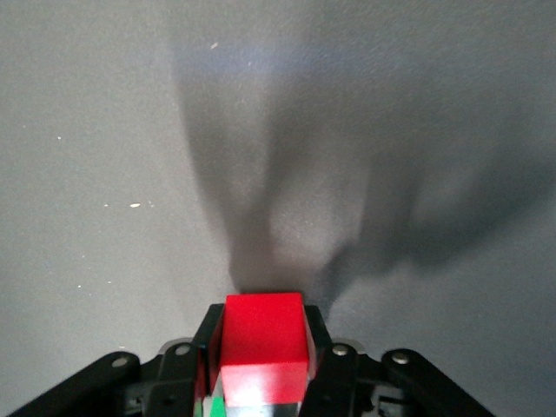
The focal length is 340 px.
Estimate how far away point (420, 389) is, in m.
0.095
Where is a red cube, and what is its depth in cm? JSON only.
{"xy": [263, 355], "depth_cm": 12.8}
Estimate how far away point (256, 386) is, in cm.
13.3
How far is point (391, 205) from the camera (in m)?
0.129
